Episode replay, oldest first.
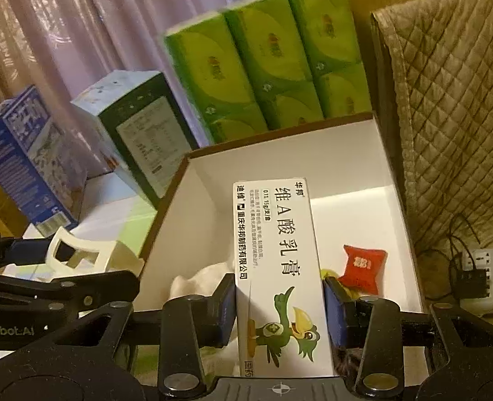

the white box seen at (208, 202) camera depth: 476 millimeters
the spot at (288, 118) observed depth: 471 millimeters
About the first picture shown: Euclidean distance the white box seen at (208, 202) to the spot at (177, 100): 211 millimeters
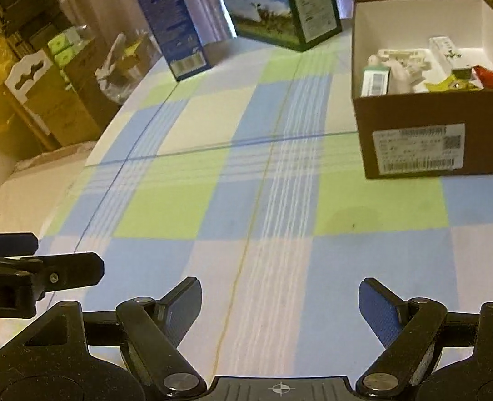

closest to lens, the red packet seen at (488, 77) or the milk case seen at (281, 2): The red packet
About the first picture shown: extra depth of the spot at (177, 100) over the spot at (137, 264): 376 millimeters
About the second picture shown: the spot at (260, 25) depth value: 713 millimeters
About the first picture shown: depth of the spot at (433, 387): 50 millimeters
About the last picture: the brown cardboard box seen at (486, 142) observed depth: 294 millimeters
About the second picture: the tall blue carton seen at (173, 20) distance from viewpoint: 650 millimeters
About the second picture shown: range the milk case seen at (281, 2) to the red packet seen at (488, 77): 412 millimeters
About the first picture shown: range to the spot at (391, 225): 381 millimeters
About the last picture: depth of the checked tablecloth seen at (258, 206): 421 millimeters
